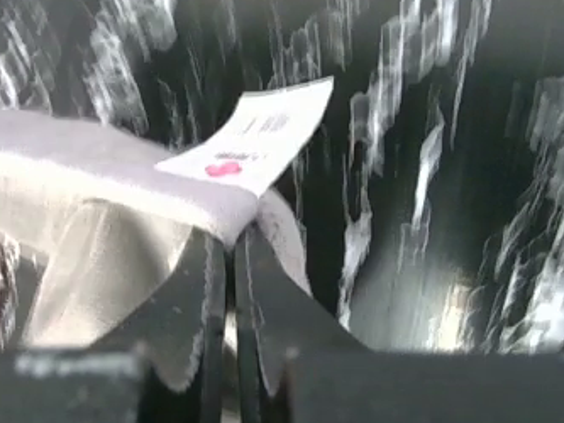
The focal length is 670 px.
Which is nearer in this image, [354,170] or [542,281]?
[542,281]

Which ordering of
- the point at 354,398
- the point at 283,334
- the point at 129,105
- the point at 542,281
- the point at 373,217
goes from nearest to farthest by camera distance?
the point at 354,398, the point at 283,334, the point at 542,281, the point at 373,217, the point at 129,105

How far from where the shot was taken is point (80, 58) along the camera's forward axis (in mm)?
541

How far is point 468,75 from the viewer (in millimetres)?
452

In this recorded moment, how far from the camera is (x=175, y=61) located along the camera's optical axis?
1.694ft

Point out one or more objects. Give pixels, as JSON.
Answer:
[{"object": "label", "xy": [258, 139]}]

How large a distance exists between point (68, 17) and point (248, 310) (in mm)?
518

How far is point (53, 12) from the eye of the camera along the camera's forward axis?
551mm

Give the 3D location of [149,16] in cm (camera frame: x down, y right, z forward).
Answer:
(-15.9, -10.8, 52.3)

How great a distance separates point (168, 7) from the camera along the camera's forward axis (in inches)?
20.43

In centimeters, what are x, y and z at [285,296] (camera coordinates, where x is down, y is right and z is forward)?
(1.2, 0.0, 9.8)

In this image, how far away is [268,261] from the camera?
114 mm

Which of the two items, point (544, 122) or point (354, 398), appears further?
point (544, 122)

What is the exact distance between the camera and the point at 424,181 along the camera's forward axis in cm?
46.0

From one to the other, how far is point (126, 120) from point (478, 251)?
0.933ft

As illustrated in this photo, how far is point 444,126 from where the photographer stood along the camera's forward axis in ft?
1.499

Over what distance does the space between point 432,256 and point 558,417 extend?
0.433 metres

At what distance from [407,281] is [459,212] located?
0.192 feet
